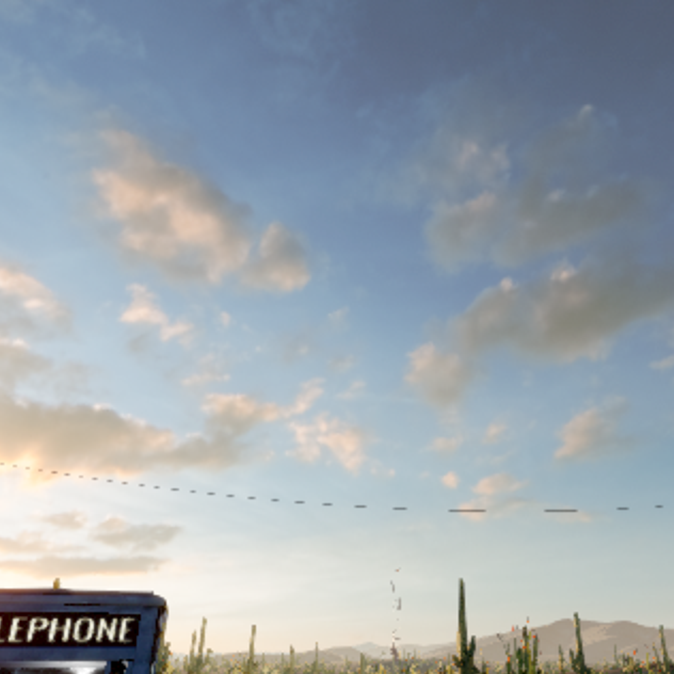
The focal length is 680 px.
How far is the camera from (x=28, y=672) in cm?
426

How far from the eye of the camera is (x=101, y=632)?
3553 millimetres

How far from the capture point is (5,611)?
353cm

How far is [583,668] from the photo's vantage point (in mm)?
66558

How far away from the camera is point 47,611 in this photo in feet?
11.7
